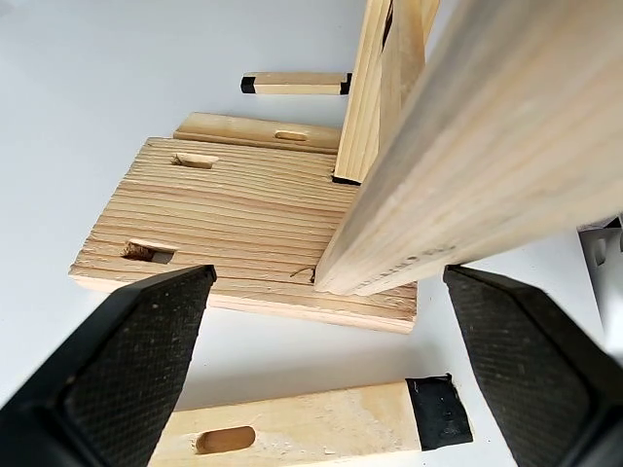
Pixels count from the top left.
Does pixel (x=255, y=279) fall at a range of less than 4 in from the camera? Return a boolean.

false

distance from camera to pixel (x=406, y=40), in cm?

10.3

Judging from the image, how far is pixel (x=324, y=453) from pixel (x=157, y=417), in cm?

11.2

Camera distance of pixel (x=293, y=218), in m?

0.203

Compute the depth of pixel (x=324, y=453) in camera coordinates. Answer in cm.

15.0

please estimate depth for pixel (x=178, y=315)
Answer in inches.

3.1

